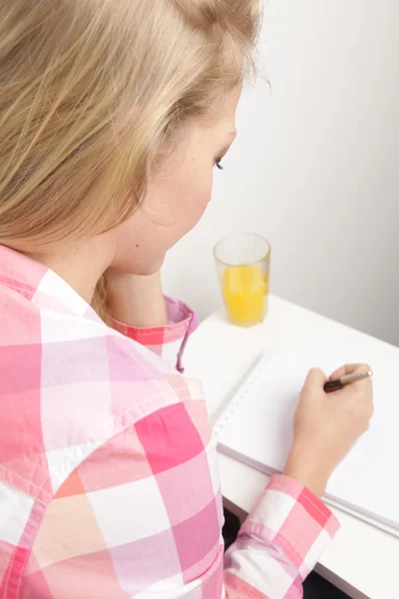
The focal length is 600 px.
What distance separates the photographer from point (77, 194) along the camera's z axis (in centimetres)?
44

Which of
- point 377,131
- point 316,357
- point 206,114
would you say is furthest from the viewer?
point 377,131

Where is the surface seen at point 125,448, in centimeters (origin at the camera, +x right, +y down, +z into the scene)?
(-5, 10, 41)

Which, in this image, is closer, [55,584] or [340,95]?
[55,584]

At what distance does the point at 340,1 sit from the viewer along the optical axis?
3.54 feet

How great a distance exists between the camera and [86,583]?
432 millimetres

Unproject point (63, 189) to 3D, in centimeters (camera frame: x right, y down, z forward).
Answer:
(-10, -8, 44)

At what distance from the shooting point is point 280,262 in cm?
127

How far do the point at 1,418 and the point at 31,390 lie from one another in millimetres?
26

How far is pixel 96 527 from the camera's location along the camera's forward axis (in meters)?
0.42

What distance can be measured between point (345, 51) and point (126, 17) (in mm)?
868

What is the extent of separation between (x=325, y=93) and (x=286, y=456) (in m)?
0.75

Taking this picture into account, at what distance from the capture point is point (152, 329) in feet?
2.82

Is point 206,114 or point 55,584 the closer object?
point 55,584

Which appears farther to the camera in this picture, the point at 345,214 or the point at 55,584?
the point at 345,214

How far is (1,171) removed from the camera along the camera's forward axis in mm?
439

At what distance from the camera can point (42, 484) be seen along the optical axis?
40 cm

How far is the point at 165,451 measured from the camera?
0.44 metres

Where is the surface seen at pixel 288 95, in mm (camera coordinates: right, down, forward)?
(162, -370, 1085)

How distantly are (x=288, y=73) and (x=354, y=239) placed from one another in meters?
0.51

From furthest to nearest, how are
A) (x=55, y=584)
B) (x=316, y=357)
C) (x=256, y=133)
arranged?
(x=256, y=133), (x=316, y=357), (x=55, y=584)

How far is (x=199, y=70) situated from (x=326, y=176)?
0.87 metres

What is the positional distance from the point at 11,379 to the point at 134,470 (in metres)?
0.11
